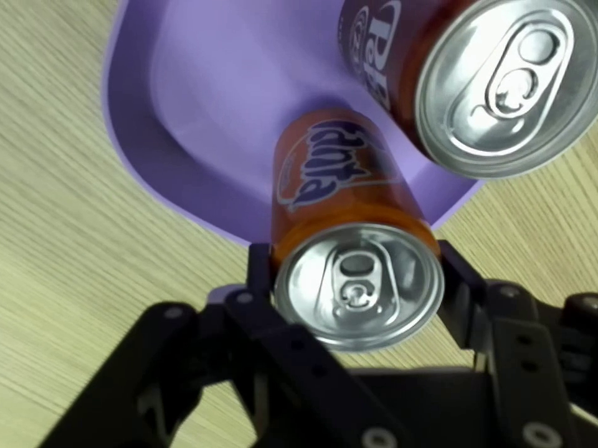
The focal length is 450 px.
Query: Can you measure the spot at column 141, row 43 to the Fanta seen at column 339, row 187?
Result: 0.119 meters
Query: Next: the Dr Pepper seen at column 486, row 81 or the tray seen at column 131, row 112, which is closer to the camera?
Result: the Dr Pepper
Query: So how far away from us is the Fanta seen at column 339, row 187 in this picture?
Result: 0.154 meters
